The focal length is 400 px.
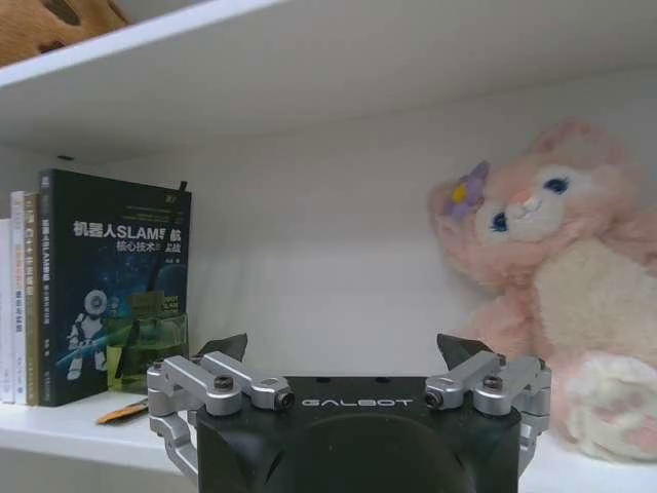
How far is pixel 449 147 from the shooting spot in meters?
0.489

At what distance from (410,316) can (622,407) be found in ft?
0.865

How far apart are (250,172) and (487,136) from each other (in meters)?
0.326

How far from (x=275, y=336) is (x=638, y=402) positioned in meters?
0.421

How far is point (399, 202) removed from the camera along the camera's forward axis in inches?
20.13

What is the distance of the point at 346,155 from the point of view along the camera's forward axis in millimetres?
540

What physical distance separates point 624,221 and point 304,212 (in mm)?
362

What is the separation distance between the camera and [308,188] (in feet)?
1.836

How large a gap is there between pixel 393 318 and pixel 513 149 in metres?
0.246

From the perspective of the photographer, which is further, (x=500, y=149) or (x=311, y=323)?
(x=311, y=323)

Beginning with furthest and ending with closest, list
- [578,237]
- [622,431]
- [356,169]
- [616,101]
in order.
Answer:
[356,169] > [616,101] > [578,237] > [622,431]

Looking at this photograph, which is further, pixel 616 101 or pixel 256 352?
pixel 256 352

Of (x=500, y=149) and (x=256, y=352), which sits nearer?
(x=500, y=149)

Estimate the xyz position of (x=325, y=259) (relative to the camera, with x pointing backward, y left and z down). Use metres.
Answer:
(-0.547, -0.002, 0.013)

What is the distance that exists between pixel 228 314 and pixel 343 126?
12.65 inches

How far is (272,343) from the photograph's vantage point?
57.5cm

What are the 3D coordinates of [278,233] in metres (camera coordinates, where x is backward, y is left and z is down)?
(-0.576, 0.066, -0.023)

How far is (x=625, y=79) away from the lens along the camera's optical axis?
42.0 centimetres

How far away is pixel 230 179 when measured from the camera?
23.96 inches

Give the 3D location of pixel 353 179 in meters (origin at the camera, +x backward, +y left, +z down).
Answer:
(-0.536, -0.039, -0.094)

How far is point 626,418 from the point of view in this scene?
0.816 ft

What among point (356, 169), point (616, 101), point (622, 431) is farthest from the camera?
point (356, 169)

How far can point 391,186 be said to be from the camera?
0.516 m
